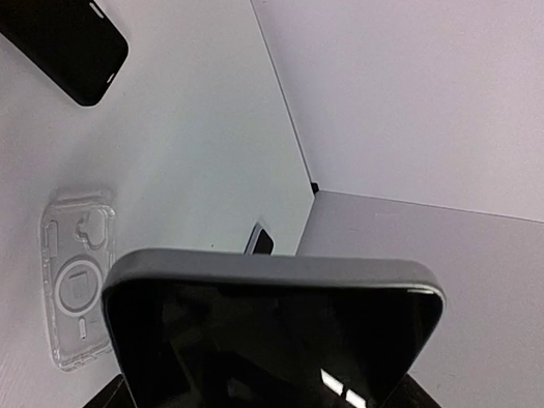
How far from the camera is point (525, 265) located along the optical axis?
0.673 meters

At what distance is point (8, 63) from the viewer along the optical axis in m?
0.193

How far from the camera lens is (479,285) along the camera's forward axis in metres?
0.689

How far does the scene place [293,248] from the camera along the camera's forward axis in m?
0.799

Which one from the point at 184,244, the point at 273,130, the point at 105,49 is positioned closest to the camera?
the point at 105,49

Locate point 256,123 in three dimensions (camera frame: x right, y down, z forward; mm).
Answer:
(-25, -129, 560)

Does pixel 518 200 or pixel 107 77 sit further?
pixel 518 200

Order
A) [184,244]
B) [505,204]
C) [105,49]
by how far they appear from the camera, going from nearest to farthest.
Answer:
[105,49] < [184,244] < [505,204]

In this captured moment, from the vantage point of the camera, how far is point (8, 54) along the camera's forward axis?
0.628 feet

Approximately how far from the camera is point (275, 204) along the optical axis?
67.3 cm

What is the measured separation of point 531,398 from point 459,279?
0.319m

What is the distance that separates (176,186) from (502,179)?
26.29 inches

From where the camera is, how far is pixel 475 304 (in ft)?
2.187

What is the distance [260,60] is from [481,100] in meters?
0.390

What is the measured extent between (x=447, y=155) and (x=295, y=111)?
0.336 meters

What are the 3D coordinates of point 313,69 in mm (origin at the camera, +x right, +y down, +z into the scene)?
(78, -249, 624)

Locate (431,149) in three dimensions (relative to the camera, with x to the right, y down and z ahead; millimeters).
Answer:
(332, -114, 682)

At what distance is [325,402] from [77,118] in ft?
0.933

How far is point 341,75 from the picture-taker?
612 millimetres

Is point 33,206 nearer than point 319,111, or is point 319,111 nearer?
point 33,206

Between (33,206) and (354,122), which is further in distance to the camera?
(354,122)

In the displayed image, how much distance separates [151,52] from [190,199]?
18.3cm

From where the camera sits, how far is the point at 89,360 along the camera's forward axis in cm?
29.6
